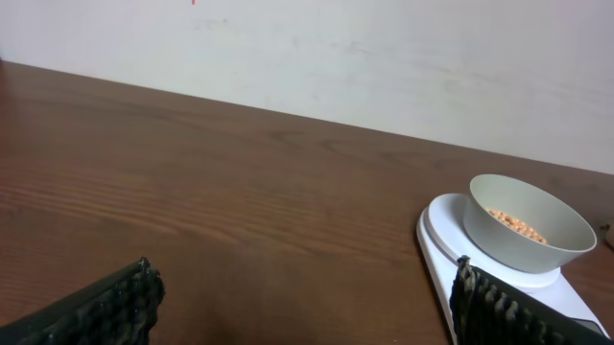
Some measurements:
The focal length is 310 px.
Of the point at [406, 281] and the point at [158, 269], the one in front from the camera's view is the point at [158, 269].
Taking depth into account, the point at [145, 321] and the point at [189, 155] are 35.7 cm apart.
In this image, the depth of the point at [6, 192] is roughly 30.8 cm.
The distance from the camera to the point at [94, 118] comes out to 45.6 cm.
The point at [145, 321] sits 9.2 cm from the camera.
The distance from the camera to the point at [189, 155] comes out to 42.3 cm.
The point at [169, 294] has a depth from the camera of 25.3 cm.
